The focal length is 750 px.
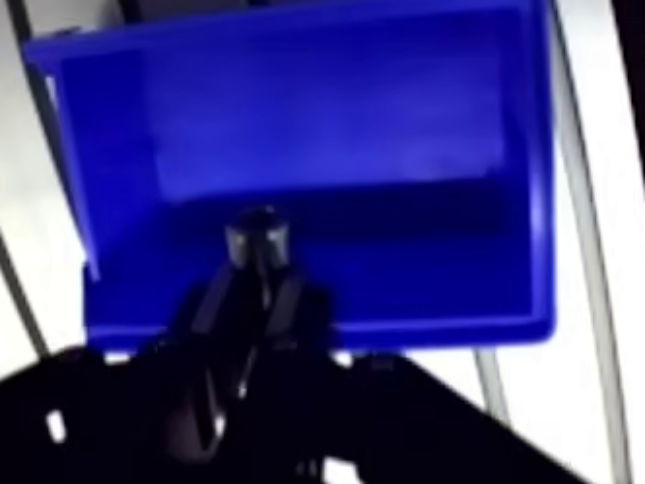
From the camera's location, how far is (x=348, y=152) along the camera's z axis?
0.907 ft

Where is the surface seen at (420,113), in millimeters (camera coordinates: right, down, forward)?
(35, -47, 267)

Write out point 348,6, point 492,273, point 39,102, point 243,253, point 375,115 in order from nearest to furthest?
point 243,253 → point 348,6 → point 492,273 → point 375,115 → point 39,102

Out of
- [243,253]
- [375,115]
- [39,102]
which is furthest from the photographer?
[39,102]

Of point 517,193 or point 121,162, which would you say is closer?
point 517,193

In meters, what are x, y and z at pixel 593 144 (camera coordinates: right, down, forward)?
(0.099, -0.036, 0.260)

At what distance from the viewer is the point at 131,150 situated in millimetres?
277

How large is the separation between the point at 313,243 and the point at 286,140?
0.131 ft

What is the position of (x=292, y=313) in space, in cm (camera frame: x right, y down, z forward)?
(-0.6, 1.5, 15.2)

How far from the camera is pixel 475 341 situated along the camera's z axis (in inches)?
8.60

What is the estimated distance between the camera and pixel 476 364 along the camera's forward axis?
302mm

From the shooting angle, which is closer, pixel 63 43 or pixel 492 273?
pixel 63 43

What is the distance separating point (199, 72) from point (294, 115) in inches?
1.56

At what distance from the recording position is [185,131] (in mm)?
282

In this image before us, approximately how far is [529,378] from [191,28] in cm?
19.6

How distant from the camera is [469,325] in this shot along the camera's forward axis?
0.716ft

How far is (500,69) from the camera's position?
0.25 metres

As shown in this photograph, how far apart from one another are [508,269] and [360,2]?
102mm

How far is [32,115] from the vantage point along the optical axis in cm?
29.3

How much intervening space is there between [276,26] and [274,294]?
73 mm

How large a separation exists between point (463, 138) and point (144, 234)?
12.7cm

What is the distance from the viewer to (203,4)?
0.873 feet

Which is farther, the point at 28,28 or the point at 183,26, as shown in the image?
the point at 28,28
